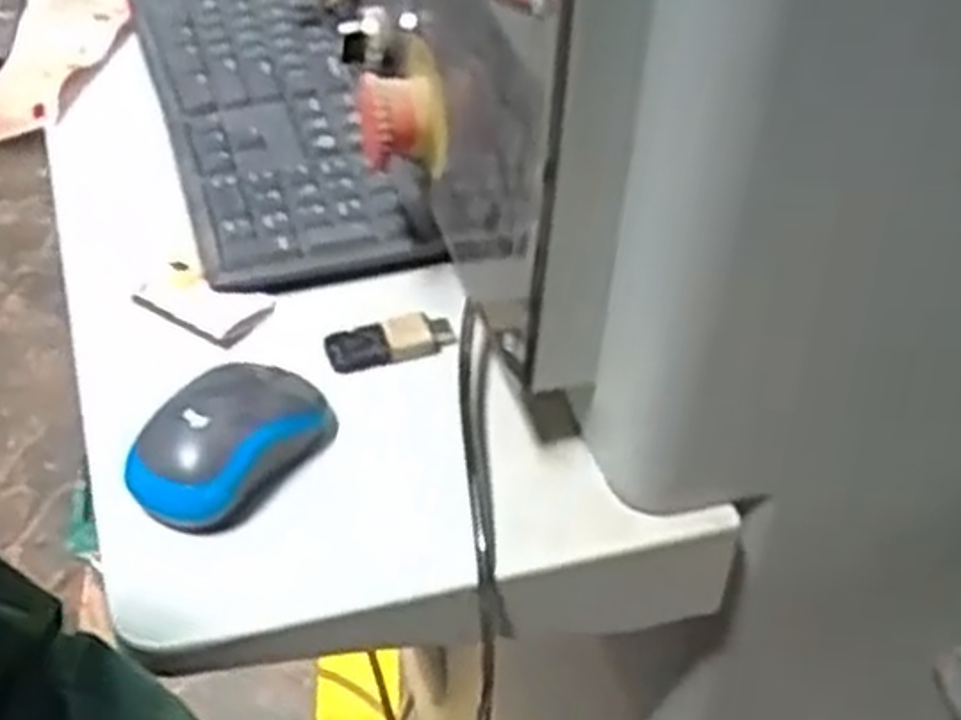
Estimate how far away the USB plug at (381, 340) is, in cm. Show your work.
Opposite edges: (326, 356), (452, 328)
Physical span ≈ 6.1 cm
Span in the image = √((452 - 326)² + (356 - 328)²) = 129 px
Focal length ≈ 1280 px
Depth = focal length × physical span / span in the image = 1280 × 6.1 / 129 = 60.5 cm
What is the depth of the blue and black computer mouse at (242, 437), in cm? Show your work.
Opposite edges: (142, 510), (300, 375)
Physical span ≈ 8.8 cm
Span in the image = √((300 - 142)² + (510 - 375)²) = 208 px
Depth = focal length × physical span / span in the image = 1280 × 8.8 / 208 = 54.2 cm
